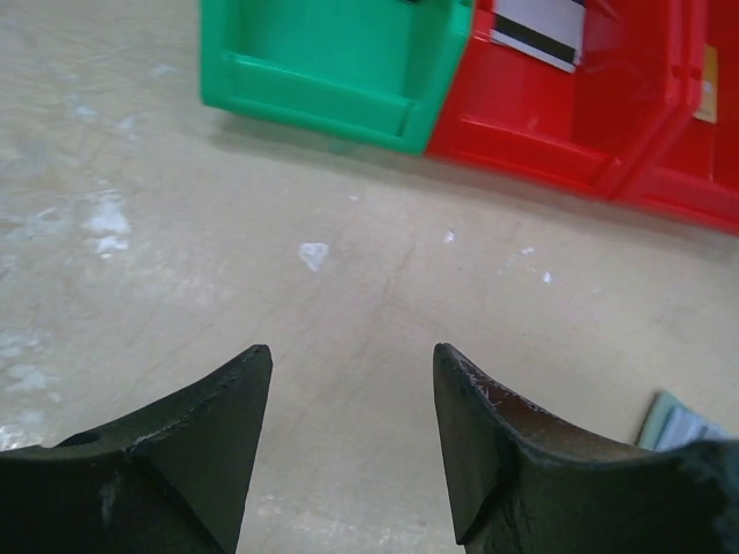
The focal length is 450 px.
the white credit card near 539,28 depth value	30.4 centimetres
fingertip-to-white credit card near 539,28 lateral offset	12.3 centimetres to the right
